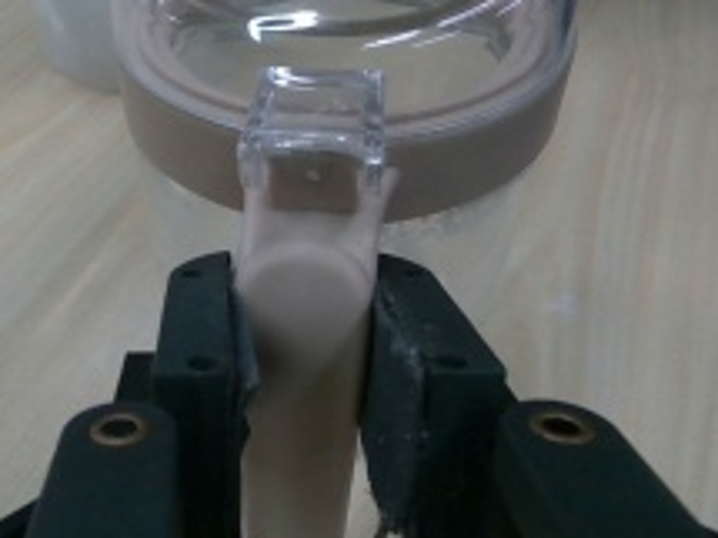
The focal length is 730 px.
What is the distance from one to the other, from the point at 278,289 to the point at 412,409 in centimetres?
1.9

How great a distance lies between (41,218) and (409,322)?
17.6 cm

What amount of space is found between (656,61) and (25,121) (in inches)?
9.38

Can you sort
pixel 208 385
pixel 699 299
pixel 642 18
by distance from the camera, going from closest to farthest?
pixel 208 385 < pixel 699 299 < pixel 642 18

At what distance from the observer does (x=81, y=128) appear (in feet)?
0.831

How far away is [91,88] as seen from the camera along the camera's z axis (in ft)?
0.885

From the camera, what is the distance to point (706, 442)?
0.602 feet

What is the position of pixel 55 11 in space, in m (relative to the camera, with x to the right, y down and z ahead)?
(-0.108, -0.092, 0.244)

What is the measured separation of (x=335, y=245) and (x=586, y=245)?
6.43 inches

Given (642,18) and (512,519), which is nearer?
(512,519)

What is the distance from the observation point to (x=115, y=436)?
0.067m

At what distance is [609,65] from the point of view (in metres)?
0.291

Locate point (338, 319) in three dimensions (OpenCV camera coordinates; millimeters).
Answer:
(-2, 5, 79)

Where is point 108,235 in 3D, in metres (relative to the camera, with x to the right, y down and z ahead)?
(-0.078, -0.010, 0.218)

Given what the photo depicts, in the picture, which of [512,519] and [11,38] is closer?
[512,519]

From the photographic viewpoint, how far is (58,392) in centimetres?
17.9

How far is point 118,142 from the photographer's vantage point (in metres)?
0.248

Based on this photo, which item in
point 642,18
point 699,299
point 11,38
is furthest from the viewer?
point 642,18

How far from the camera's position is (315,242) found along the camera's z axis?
0.077m

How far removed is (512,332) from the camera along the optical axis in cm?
20.2
